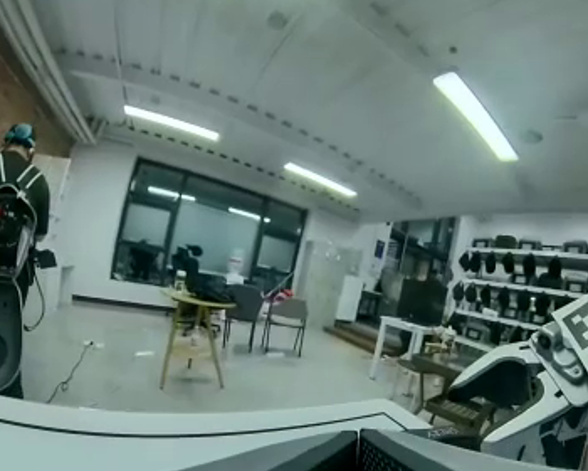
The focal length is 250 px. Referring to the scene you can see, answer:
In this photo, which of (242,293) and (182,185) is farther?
(182,185)

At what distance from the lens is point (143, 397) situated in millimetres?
1560

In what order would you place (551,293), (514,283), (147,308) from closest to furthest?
1. (551,293)
2. (514,283)
3. (147,308)

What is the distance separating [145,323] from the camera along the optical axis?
3479 mm

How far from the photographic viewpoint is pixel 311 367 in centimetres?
278.8

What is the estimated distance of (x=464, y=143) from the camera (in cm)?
252.8

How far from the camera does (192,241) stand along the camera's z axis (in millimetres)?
4922

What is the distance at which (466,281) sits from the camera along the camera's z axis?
272.6cm

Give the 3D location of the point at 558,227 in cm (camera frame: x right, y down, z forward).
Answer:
(443.5, -43.9, 296.6)

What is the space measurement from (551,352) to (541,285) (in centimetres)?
305.2

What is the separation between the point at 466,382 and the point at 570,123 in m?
2.849

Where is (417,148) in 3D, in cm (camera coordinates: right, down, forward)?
(150.6, -117.7, 302.6)

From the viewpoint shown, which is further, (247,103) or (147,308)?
(147,308)

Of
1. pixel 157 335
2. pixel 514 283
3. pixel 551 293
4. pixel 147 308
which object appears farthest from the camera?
pixel 147 308

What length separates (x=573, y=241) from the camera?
71.23 inches

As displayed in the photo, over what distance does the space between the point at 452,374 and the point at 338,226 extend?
13.610 ft

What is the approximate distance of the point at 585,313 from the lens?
0.130m

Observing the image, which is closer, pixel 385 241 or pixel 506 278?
pixel 506 278

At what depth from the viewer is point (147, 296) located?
4.485 meters

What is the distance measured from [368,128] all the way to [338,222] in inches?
94.85

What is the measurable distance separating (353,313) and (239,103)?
4074 mm

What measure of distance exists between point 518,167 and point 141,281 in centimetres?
614.0

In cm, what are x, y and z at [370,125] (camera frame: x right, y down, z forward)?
(84.6, -134.3, 293.9)
